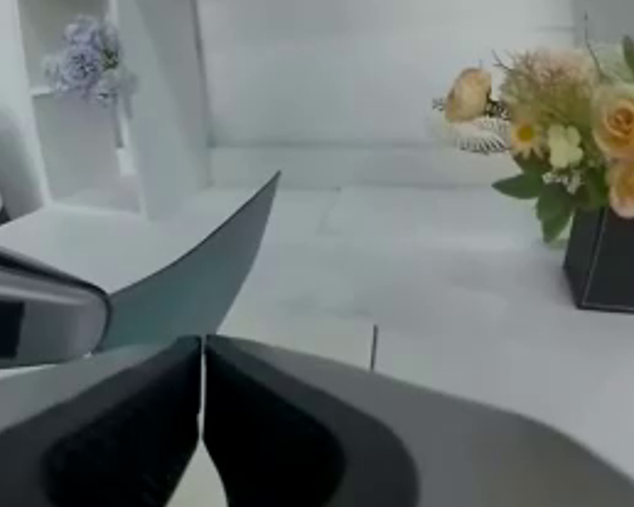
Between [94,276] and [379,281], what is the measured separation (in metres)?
0.354

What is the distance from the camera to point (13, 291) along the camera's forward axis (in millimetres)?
89

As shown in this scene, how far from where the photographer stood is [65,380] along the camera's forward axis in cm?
7.2

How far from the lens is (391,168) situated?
68.4cm

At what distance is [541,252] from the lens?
0.469 metres

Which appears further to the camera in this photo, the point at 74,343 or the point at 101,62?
the point at 101,62

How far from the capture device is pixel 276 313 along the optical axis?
38.7 cm

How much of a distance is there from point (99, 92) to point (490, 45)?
63.2 cm

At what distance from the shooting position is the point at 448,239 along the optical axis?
1.689 ft

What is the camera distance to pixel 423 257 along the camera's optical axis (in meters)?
0.481

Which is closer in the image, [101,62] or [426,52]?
[101,62]

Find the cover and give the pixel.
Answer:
(210, 239)

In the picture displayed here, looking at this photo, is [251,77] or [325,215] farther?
[251,77]

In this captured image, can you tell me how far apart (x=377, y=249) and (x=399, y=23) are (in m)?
0.392

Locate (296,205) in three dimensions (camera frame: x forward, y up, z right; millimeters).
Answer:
(646, 81, -34)

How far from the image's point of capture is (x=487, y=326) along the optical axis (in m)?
0.366

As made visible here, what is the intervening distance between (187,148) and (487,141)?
544 millimetres

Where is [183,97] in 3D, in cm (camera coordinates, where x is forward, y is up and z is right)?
(62.3, 29.2, -24.5)
